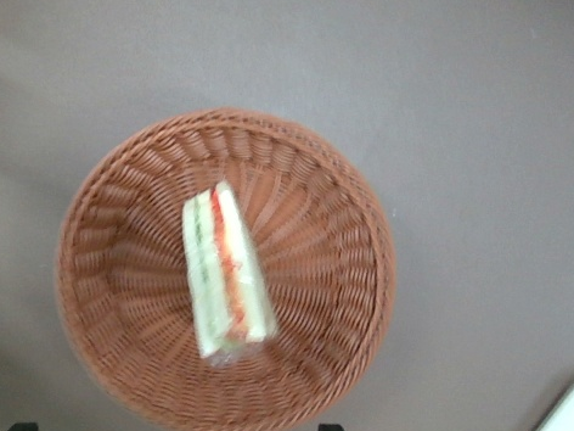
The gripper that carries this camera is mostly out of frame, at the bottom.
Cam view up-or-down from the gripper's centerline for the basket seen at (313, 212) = up
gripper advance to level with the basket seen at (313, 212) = 0.278 meters
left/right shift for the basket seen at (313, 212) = 0.100 meters right
